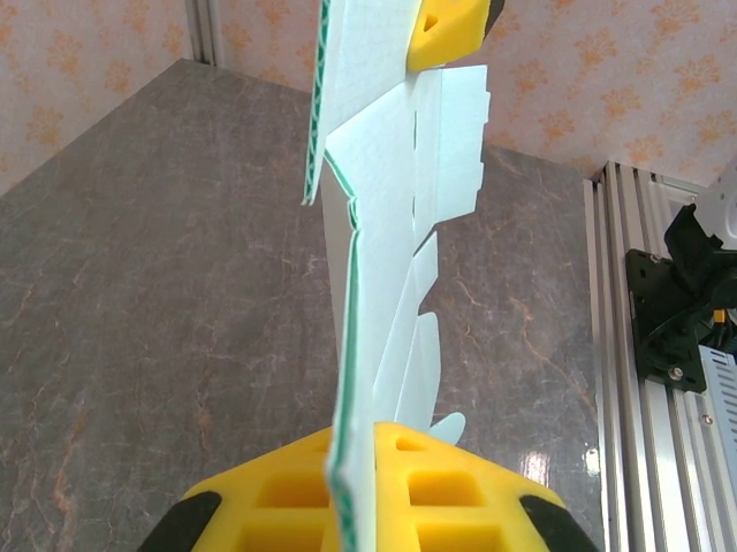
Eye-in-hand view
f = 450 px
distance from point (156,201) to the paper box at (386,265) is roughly 466 mm
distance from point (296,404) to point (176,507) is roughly 367 mm
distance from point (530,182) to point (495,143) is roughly 139 mm
